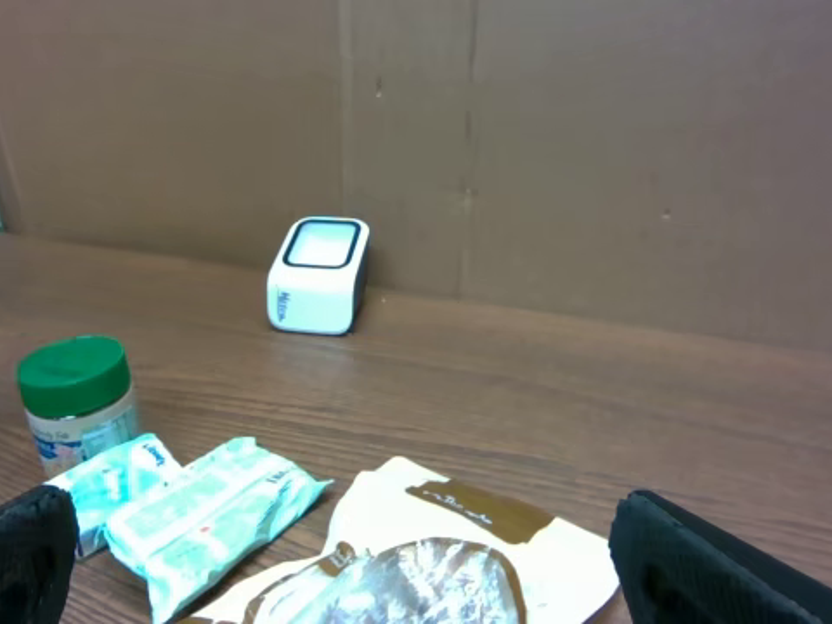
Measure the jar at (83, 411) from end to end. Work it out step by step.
Actual size: about 7.8 cm
Edge pixels: (62, 342), (97, 453)
Size in pixels = sqrt((97 - 62)^2 + (453 - 342)^2) = 116 px
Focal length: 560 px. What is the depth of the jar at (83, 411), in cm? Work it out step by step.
Distance from the camera = focal length * actual size / size in pixels = 560 * 7.8 / 116 = 37.7 cm
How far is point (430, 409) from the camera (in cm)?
44.9
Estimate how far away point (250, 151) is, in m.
0.699
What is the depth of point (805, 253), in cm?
49.4
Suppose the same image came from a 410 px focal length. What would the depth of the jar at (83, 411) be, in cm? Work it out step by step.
Distance from the camera = focal length * actual size / size in pixels = 410 * 7.8 / 116 = 27.6 cm
